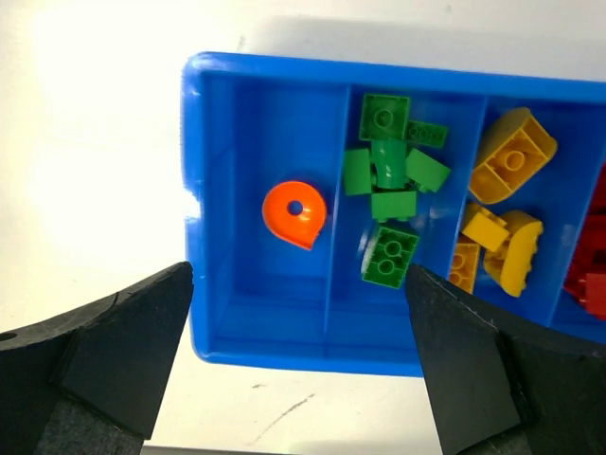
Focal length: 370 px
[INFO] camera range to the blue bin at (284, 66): 19.4cm
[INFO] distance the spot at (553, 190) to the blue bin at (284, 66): 22.0cm
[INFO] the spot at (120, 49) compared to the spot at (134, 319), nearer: The spot at (134, 319)
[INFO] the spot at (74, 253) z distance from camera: 32.0cm
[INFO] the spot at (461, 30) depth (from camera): 26.3cm
